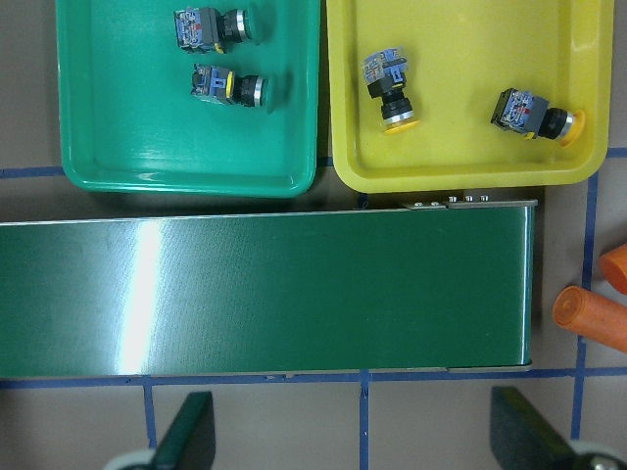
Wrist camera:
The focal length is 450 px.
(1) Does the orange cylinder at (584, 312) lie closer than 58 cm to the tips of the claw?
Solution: Yes
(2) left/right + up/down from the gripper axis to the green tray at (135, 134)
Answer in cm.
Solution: Left 20 cm, then up 13 cm
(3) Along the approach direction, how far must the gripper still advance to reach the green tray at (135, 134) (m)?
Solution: 0.32 m
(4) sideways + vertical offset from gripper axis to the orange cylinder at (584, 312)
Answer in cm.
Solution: Right 26 cm, then down 5 cm
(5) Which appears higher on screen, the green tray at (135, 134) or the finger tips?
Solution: The green tray at (135, 134)
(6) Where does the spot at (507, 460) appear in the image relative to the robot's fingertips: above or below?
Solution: Below
